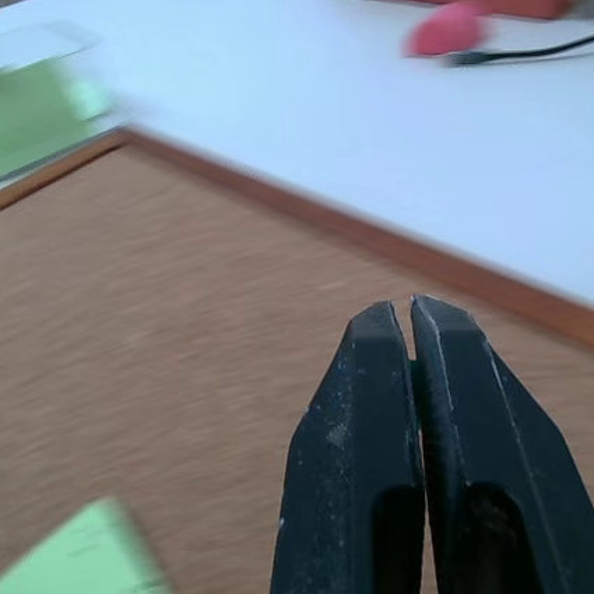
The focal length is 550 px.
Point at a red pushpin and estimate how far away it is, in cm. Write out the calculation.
Location: (456, 28)
Endpoints: (408, 36), (482, 21)
Apparent span = √((482 - 408)² + (36 - 21)²) = 76 px
Physical span ≈ 5.4 cm
Depth = focal length · physical span / apparent span = 550 · 5.4 / 76 = 39.1 cm
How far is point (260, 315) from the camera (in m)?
0.208
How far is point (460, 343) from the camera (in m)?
0.078
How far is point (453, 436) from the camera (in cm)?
6.3
